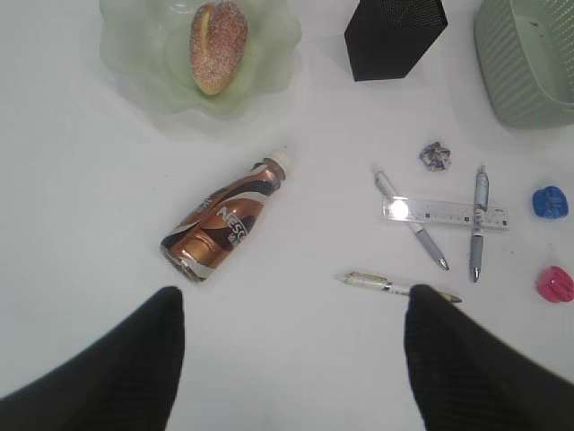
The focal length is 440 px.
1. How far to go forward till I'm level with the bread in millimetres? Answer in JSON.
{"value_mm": 404}
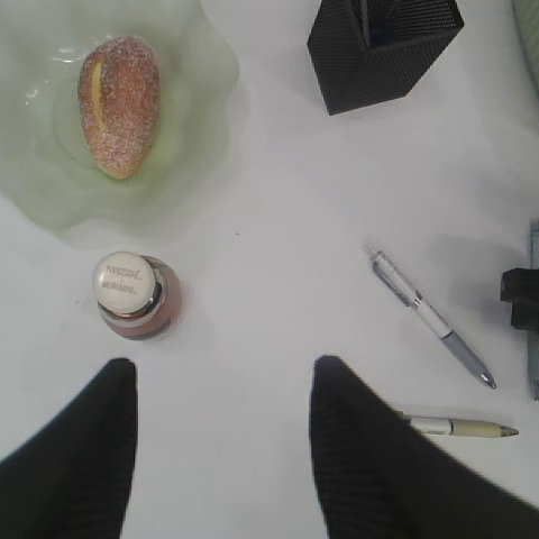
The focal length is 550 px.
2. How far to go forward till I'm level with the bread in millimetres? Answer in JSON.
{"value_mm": 326}
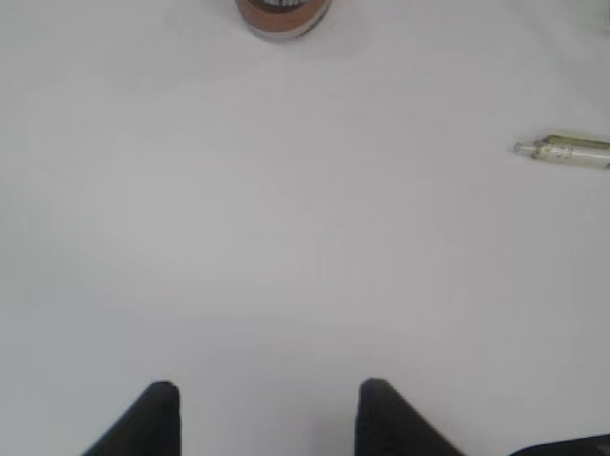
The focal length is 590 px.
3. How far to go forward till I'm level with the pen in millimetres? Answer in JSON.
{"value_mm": 245}
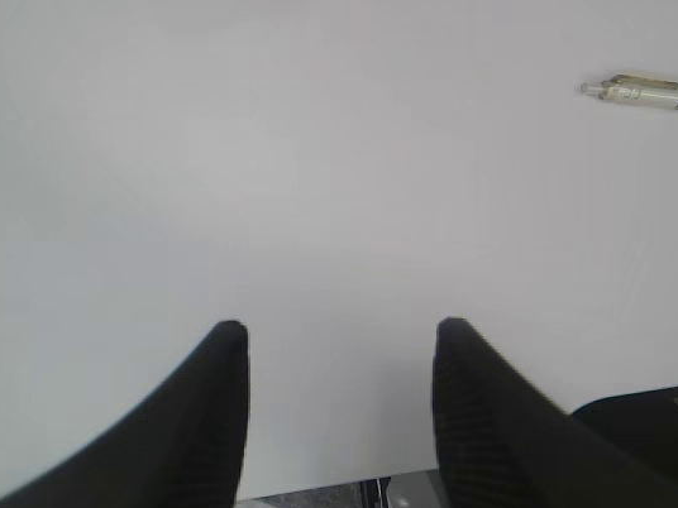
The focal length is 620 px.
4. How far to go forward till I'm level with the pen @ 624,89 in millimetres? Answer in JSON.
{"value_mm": 249}
